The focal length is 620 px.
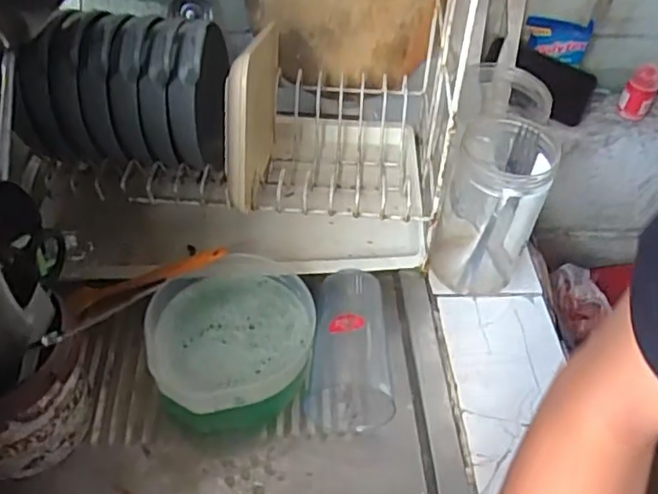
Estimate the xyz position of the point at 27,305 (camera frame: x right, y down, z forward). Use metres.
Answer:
(-0.189, 0.037, 0.399)

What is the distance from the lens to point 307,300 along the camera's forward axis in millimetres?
575

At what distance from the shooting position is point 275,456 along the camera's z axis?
21.10 inches

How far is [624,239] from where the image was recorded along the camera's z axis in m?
1.031

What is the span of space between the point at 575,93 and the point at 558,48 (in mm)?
74

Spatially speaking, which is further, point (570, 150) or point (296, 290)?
point (570, 150)

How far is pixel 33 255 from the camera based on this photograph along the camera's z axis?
45.1cm

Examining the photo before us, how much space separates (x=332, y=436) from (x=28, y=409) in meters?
0.242

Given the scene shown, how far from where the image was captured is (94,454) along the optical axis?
0.534 meters

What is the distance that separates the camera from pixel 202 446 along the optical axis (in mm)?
541

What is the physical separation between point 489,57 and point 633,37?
0.202 metres

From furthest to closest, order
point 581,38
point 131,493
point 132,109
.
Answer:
point 581,38, point 132,109, point 131,493

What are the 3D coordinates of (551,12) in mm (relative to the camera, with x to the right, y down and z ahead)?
(305, -321, 839)

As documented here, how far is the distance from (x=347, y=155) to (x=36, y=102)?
33.5cm

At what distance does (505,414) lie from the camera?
561 millimetres

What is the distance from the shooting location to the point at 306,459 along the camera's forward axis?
537 mm

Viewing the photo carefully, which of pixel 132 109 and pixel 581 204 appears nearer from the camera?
pixel 132 109

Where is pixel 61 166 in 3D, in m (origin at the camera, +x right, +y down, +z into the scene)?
(-0.287, -0.087, 0.679)

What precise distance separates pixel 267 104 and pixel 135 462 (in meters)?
0.412

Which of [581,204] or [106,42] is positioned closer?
[106,42]

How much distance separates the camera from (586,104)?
89.7 centimetres

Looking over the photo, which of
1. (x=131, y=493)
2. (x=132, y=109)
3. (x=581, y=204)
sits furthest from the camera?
(x=581, y=204)

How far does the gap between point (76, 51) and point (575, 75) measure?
0.672m
